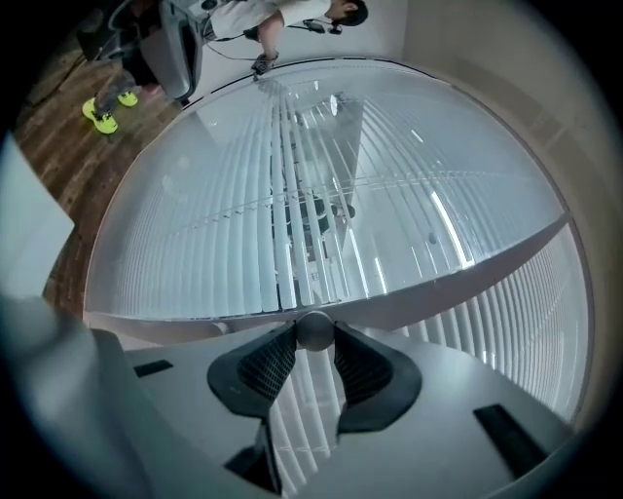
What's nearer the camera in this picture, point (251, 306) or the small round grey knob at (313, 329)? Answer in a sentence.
Between the small round grey knob at (313, 329) and point (251, 306), the nearer to the camera turns out to be the small round grey knob at (313, 329).

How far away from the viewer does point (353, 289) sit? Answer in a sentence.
The range from the camera to point (353, 289) is 14.8cm.

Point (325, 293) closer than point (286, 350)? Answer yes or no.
no

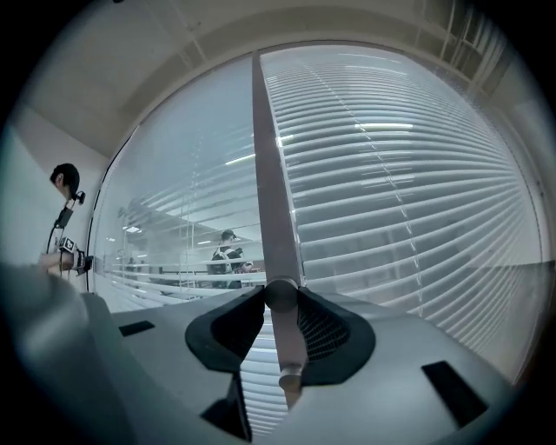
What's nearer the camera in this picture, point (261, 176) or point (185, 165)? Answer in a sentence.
Between point (185, 165) and point (261, 176), the nearer to the camera turns out to be point (261, 176).

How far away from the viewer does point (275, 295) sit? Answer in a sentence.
The range from the camera to point (275, 295) is 10.9cm.

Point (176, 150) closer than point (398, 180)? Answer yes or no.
no

